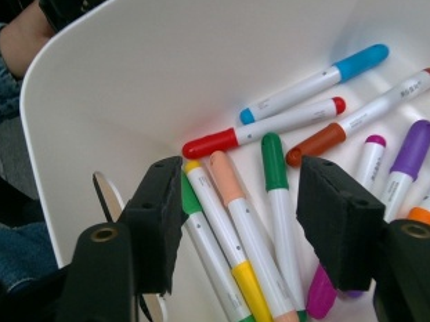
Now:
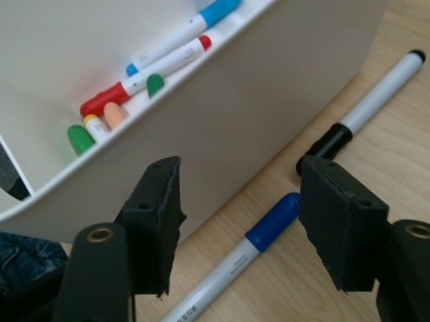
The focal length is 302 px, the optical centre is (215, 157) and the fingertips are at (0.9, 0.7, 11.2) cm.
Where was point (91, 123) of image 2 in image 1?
[196, 174]
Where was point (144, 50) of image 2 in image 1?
[265, 96]
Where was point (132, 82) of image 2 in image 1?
[246, 132]
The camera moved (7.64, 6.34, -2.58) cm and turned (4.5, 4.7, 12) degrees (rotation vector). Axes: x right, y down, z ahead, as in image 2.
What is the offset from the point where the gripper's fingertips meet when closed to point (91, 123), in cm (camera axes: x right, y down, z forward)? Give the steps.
In image 1: (196, 174)
Lens distortion: small
Corrected for the turn = (196, 174) rotated by (-4.5, -4.7, -12) degrees = (177, 204)
Parallax in x = 177 - 91 = 86 px
Pixels from centre = 177 - 215 = -38 px
Depth = (focal length · move right - pixels from centre · move ahead) / parallax = (302 · 7.64 - (-38) · (-2.58)) / 86 = (2307.28 - 98.04) / 86 = 2209.24 / 86 = 25.7 cm
Right of the camera = (x - centre x) · depth / focal length = (91 - 215) · 25.7 / 302 = -10.6 cm
Down from the camera = (y - centre y) · depth / focal length = (123 - 157) · 25.7 / 302 = -2.9 cm
From the fingertips = (right, down, depth) - fingertips = (-10.6, -2.9, 25.7) - (0.9, 0.7, 11.2) = (-11.5, -3.6, 14.5) cm
Between the fingers? no
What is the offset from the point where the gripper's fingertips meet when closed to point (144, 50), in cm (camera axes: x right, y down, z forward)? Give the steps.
In image 1: (265, 96)
Lens distortion: small
Corrected for the turn = (265, 96) rotated by (-4.5, -4.7, -12) degrees = (229, 114)
Parallax in x = 229 - 144 = 85 px
Pixels from centre = 229 - 215 = 14 px
Depth = (focal length · move right - pixels from centre · move ahead) / parallax = (302 · 7.64 - 14 · (-2.58)) / 85 = (2307.28 - (-36.12)) / 85 = 2343.4 / 85 = 27.6 cm
Right of the camera = (x - centre x) · depth / focal length = (144 - 215) · 27.6 / 302 = -6.5 cm
Down from the camera = (y - centre y) · depth / focal length = (50 - 157) · 27.6 / 302 = -9.8 cm
From the fingertips = (right, down, depth) - fingertips = (-6.5, -9.8, 27.6) - (0.9, 0.7, 11.2) = (-7.4, -10.5, 16.4) cm
Between the fingers? no
